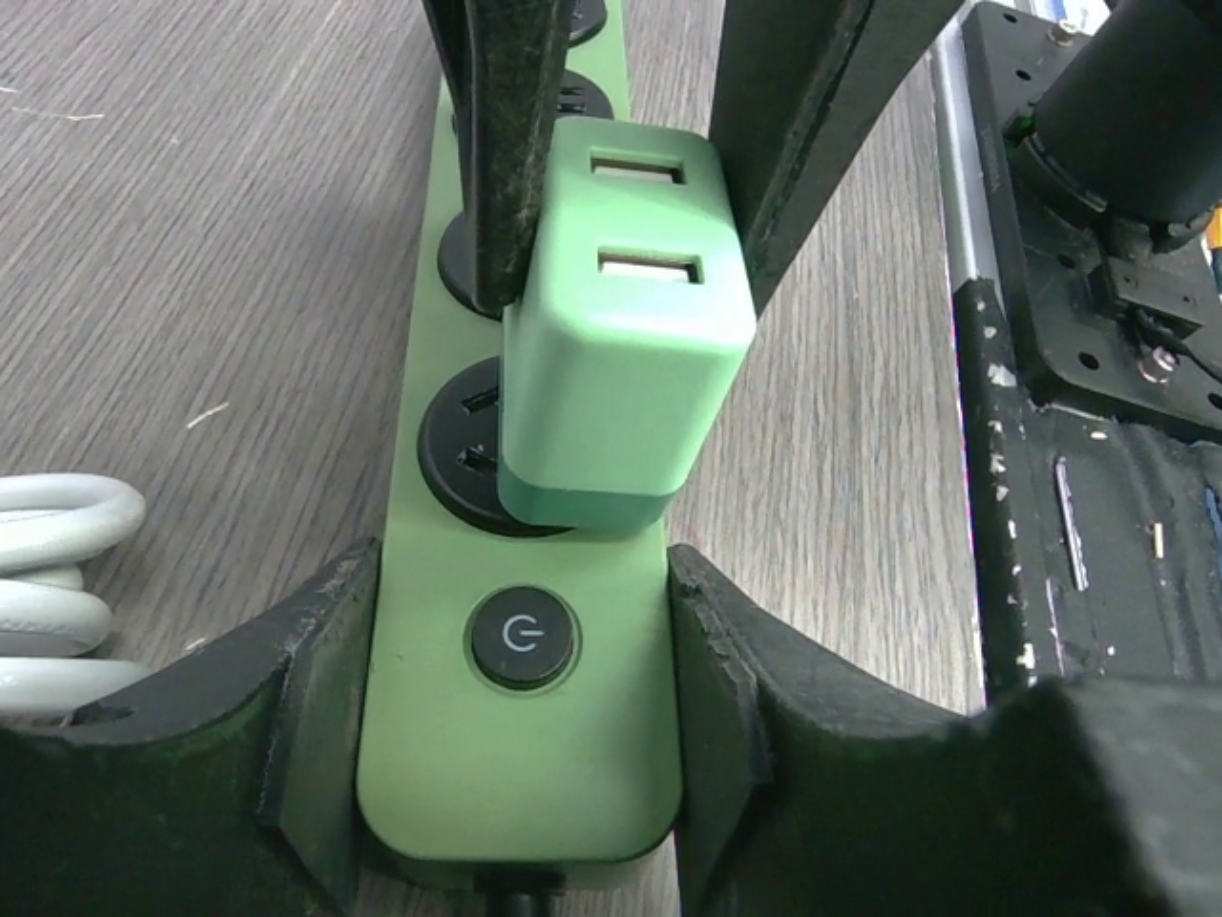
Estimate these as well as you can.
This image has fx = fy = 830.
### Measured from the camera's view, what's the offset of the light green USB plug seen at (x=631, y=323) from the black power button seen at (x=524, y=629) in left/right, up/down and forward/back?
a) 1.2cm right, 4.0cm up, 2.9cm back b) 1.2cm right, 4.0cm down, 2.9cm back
a

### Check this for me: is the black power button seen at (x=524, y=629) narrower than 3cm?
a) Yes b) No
a

